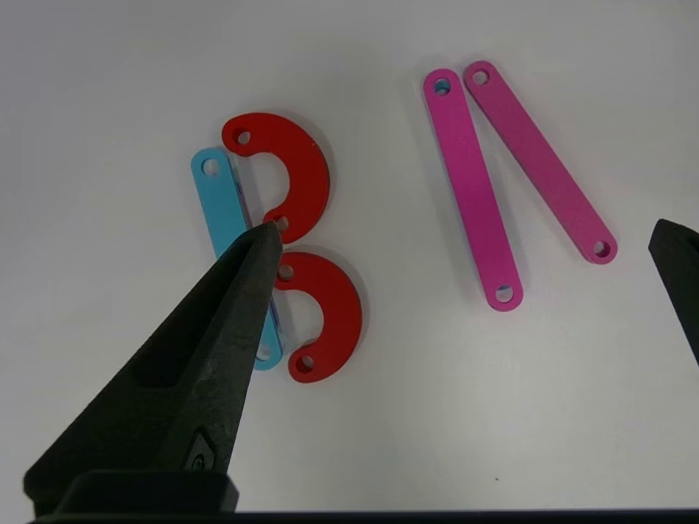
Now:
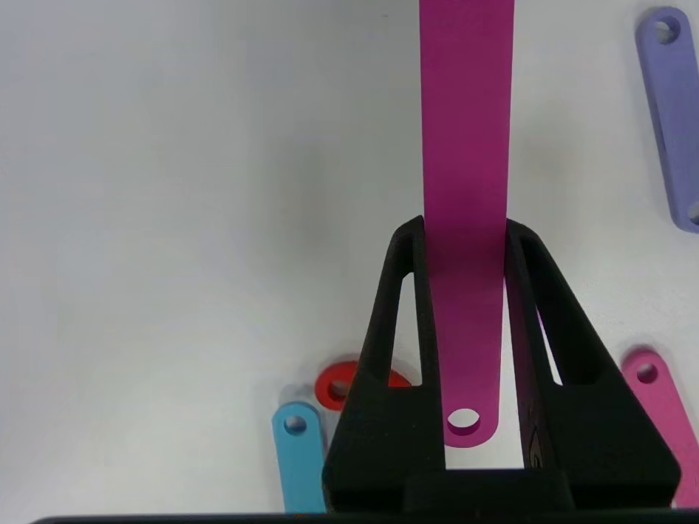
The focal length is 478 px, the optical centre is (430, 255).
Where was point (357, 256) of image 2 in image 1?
[242, 30]
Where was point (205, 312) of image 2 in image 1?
[130, 99]
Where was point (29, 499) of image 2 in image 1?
[1, 293]
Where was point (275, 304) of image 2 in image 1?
[184, 81]
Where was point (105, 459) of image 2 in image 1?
[61, 244]
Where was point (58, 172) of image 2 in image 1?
[0, 7]
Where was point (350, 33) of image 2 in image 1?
out of view
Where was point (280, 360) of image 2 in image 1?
[194, 127]
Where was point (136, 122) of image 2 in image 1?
out of view
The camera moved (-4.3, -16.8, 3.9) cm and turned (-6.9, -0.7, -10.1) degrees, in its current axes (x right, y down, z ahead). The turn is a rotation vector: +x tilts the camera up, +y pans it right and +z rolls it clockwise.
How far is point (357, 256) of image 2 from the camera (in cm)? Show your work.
Match in image 1: (242, 30)
Lens distortion: small
Without the rotation = (242, 30) rotated by (6.9, 0.7, 10.1) degrees = (286, -76)
Disparity in y = -76 - 256 = -332 px
Pixels from centre = -76 - 255 = -331 px
Depth = (focal length × move down - pixels from centre × move ahead) / disparity = (478 × (-16.8) - (-331) × 3.9) / (-332) = (-8030.4 - (-1290.9)) / (-332) = -6739.5 / (-332) = 20.3 cm
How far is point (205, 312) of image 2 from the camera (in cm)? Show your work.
Match in image 1: (130, 99)
Lens distortion: small
Without the rotation = (130, 99) rotated by (6.9, 0.7, 10.1) degrees = (160, -19)
Disparity in y = -19 - 312 = -331 px
Pixels from centre = -19 - 255 = -274 px
Depth = (focal length × move down - pixels from centre × move ahead) / disparity = (478 × (-16.8) - (-274) × 3.9) / (-331) = (-8030.4 - (-1068.6)) / (-331) = -6961.8 / (-331) = 21.0 cm
